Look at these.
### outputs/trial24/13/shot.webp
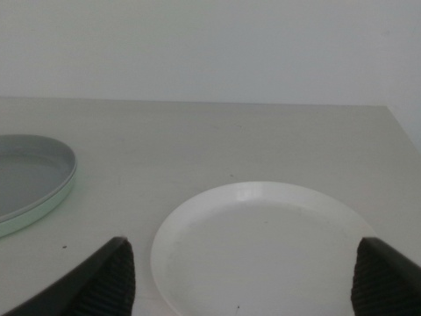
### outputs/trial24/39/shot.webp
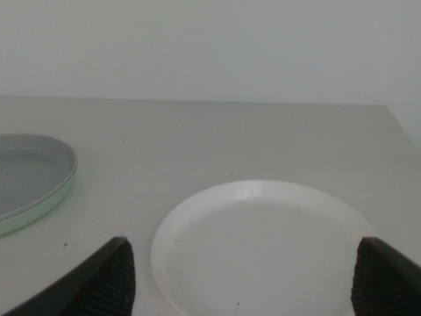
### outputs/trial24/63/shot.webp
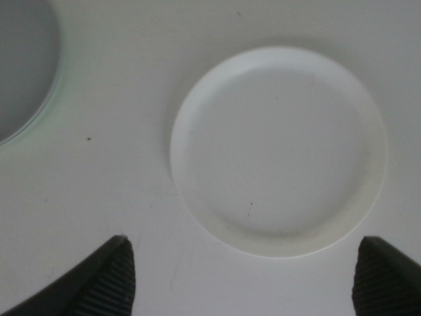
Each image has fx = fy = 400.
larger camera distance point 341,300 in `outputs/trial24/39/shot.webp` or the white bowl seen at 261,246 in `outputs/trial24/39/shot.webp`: white bowl seen at 261,246 in `outputs/trial24/39/shot.webp`
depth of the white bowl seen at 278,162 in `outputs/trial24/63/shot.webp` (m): 0.351
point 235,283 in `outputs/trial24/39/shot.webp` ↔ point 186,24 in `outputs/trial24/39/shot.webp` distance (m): 0.418
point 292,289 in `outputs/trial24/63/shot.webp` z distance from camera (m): 0.331
